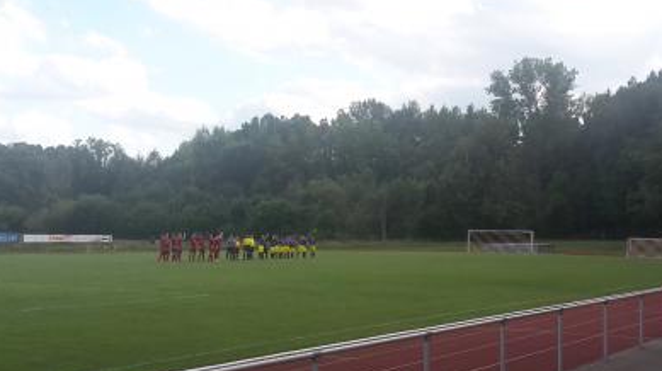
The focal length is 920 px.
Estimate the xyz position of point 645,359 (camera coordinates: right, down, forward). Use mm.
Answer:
(5020, 2781, 14493)

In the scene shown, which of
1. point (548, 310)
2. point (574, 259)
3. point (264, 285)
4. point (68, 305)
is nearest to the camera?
point (548, 310)

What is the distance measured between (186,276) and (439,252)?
42363 mm

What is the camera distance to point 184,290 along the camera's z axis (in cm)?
2806

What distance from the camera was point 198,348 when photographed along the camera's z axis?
15.7 meters

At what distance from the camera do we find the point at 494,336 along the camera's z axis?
16.7m

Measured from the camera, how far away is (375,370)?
12.8 m

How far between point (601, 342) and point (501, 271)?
1000 inches

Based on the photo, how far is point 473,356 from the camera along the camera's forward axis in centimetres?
1423

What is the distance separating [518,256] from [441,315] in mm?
46520

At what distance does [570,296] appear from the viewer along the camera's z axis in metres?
27.3

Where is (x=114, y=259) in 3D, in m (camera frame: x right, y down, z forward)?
(-12.43, 4.26, 52.71)

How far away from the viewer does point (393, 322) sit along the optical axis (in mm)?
19762

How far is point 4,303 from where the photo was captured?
23.0 meters

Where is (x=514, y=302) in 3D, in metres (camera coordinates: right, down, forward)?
(5.07, 3.22, 25.16)

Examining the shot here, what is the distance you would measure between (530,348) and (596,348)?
3.98 ft

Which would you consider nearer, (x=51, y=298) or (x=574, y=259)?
(x=51, y=298)

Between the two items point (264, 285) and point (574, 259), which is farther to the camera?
point (574, 259)

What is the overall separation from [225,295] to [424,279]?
34.5 ft

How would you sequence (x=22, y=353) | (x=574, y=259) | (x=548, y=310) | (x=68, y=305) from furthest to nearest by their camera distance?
1. (x=574, y=259)
2. (x=68, y=305)
3. (x=22, y=353)
4. (x=548, y=310)

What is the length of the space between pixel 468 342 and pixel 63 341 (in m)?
7.21

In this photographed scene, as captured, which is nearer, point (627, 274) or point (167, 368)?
point (167, 368)

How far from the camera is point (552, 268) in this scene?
150ft
